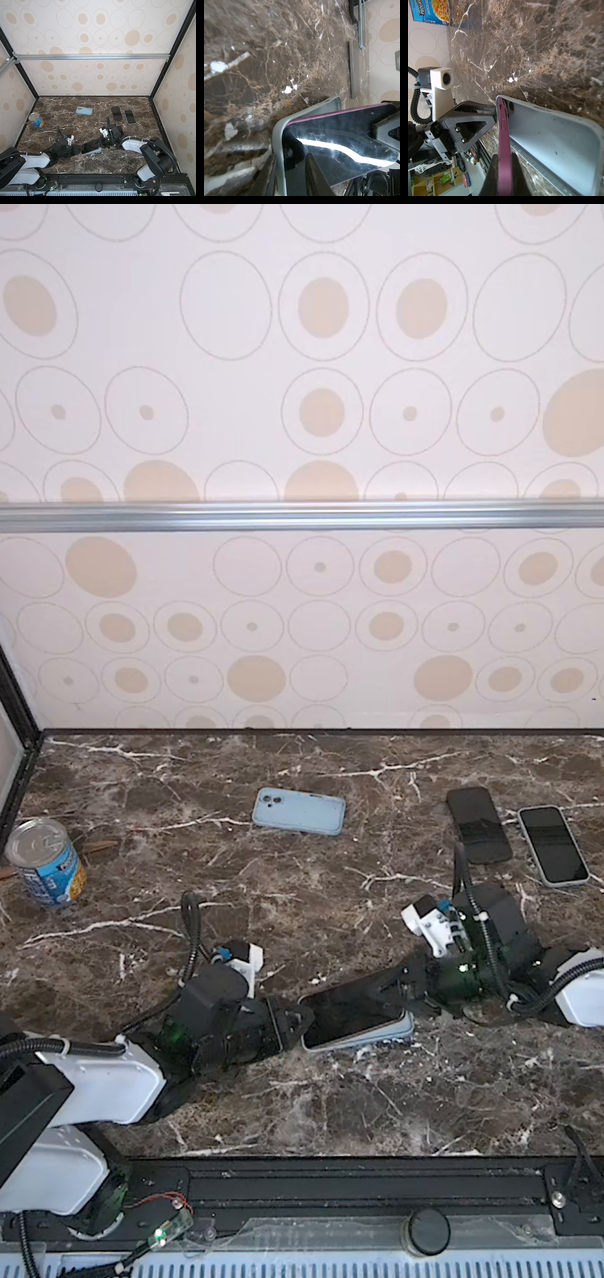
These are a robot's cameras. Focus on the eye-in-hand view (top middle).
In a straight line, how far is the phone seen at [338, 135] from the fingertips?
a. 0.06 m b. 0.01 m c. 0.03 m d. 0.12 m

a

